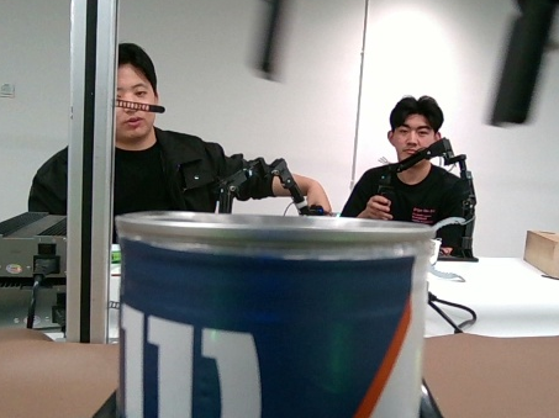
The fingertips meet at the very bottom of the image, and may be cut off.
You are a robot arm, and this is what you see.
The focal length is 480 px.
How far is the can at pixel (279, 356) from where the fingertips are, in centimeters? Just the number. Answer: 8.9
